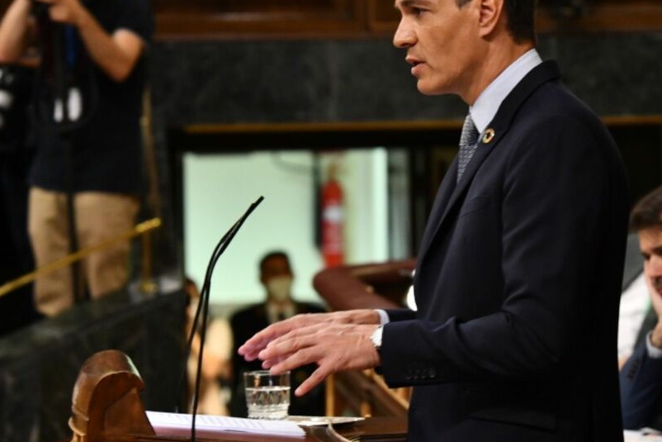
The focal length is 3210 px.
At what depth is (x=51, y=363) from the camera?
1037 centimetres

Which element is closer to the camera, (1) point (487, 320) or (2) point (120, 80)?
(1) point (487, 320)

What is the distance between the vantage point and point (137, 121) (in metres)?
10.6

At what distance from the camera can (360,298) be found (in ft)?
26.0

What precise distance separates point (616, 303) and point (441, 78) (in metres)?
0.38

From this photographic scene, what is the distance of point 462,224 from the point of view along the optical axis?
13.2 ft

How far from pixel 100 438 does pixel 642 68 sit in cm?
1116

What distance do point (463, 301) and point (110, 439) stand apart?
0.48 metres

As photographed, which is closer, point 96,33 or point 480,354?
point 480,354

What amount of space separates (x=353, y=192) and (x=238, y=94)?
307cm

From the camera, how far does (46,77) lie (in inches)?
405

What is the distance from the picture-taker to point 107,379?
4.05m

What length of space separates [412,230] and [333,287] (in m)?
8.40

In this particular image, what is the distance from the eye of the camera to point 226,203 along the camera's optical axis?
58.6ft

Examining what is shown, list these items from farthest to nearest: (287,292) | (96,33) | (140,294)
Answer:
(287,292) → (140,294) → (96,33)

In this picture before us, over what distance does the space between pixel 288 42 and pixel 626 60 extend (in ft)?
5.22

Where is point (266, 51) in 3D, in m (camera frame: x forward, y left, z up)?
(15.06, 0.30, 0.79)

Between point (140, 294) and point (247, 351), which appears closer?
point (247, 351)

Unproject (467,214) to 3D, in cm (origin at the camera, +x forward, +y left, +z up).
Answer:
(402, -17, 1)

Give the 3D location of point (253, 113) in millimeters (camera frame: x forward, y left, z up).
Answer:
(15057, 362, 504)

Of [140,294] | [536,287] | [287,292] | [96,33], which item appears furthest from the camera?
[287,292]

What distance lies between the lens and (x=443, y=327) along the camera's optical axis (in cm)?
386

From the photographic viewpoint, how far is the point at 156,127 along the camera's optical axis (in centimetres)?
1468
